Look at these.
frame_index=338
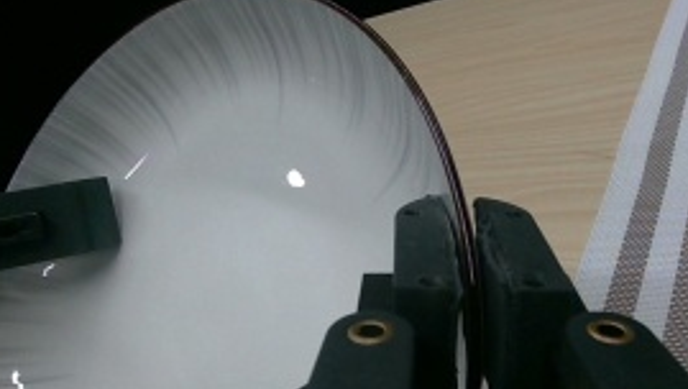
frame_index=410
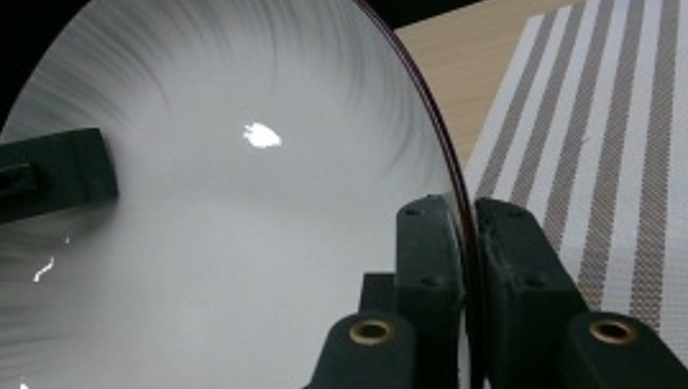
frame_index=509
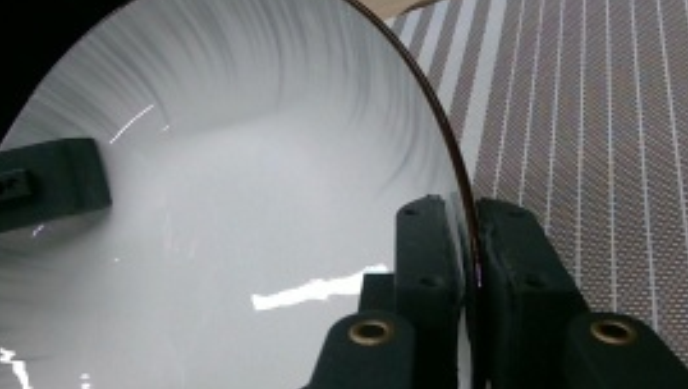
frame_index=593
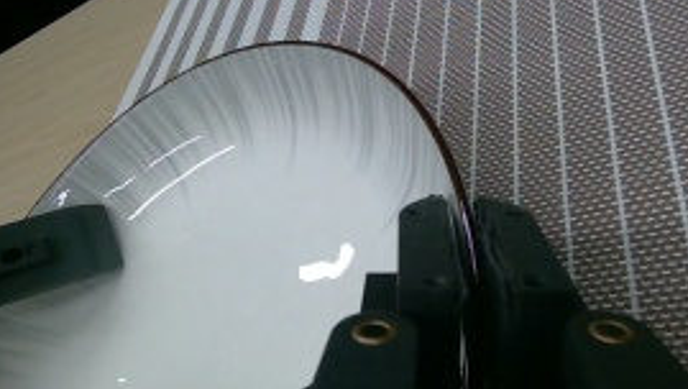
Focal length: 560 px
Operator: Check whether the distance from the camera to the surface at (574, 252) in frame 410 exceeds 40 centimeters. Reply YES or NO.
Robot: NO
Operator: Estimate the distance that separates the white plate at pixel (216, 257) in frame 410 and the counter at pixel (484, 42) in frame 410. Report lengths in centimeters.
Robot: Roughly 35.8 centimeters.
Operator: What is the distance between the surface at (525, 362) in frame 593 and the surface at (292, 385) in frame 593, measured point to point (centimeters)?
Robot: 8.3 centimeters
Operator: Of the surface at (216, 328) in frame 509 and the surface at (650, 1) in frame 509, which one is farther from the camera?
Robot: My answer is the surface at (650, 1) in frame 509.
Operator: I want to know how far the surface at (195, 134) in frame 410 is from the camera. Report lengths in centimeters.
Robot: It's about 17.8 centimeters away.
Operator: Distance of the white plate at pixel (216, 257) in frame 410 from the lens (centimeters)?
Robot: Looks like 17.5 centimeters.
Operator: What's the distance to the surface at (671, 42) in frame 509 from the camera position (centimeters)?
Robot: 25.0 centimeters.
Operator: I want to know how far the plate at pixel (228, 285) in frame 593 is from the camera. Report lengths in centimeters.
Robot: Its depth is about 18.0 centimeters.
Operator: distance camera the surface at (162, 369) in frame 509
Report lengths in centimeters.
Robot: Maybe 17.6 centimeters.
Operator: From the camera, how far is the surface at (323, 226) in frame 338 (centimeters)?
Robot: Its depth is about 15.5 centimeters.
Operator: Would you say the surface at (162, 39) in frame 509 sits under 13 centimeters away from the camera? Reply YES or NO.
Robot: NO
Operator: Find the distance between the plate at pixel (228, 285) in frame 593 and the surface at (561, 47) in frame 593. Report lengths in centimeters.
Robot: It comes to 12.6 centimeters.
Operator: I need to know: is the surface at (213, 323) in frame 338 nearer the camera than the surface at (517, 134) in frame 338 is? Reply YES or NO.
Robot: YES
